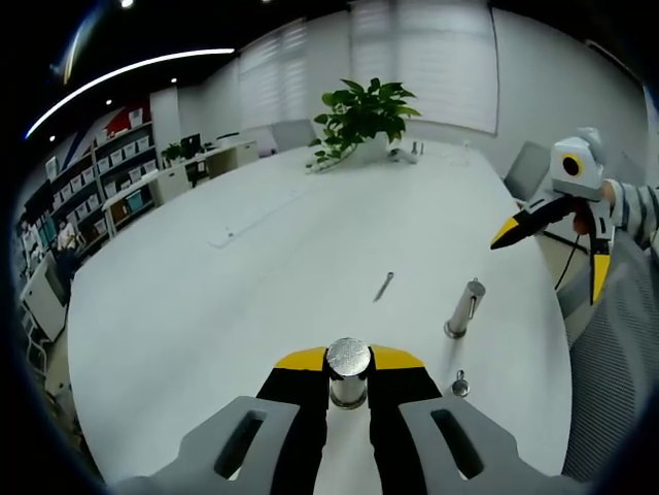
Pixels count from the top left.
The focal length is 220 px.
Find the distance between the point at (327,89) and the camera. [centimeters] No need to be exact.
The depth is 227 centimeters.
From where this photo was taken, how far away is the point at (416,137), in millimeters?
Depth: 2127 millimeters.
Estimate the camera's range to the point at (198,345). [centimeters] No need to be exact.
Looks like 19 centimeters.
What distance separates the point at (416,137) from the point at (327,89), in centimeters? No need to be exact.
133 centimeters or so.
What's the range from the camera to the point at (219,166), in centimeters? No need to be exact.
About 290 centimeters from the camera.
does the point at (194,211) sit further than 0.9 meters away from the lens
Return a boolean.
False
